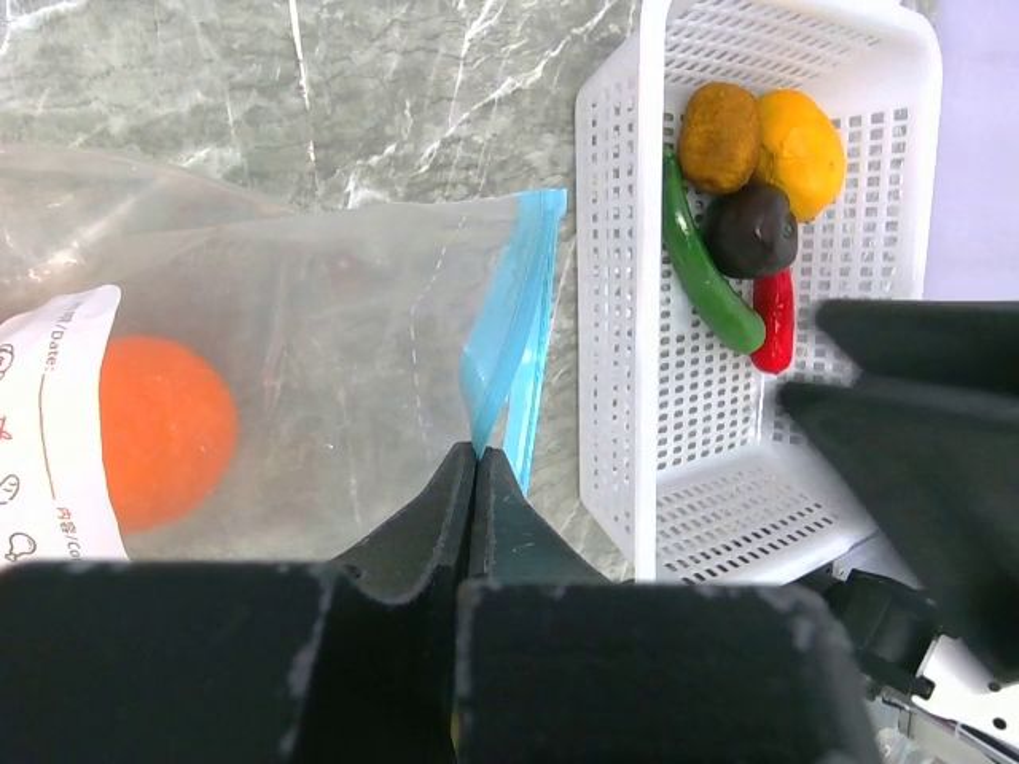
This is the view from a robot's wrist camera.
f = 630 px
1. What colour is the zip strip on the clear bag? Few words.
Light blue
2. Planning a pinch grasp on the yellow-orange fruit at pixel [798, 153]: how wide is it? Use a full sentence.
The breadth of the yellow-orange fruit at pixel [798, 153] is about 58mm.
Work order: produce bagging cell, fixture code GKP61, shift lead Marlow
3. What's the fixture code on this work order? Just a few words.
GKP61
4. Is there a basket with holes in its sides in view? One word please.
Yes
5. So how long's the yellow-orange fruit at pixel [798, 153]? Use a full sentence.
Judging from the image, the yellow-orange fruit at pixel [798, 153] is about 82mm long.
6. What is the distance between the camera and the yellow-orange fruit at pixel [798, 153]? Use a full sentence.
From where the picture was taken, the yellow-orange fruit at pixel [798, 153] is about 407mm away.
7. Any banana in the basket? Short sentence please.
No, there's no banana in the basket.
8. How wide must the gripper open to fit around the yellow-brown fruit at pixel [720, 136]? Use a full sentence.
Side to side, the width of the yellow-brown fruit at pixel [720, 136] is about 52mm.
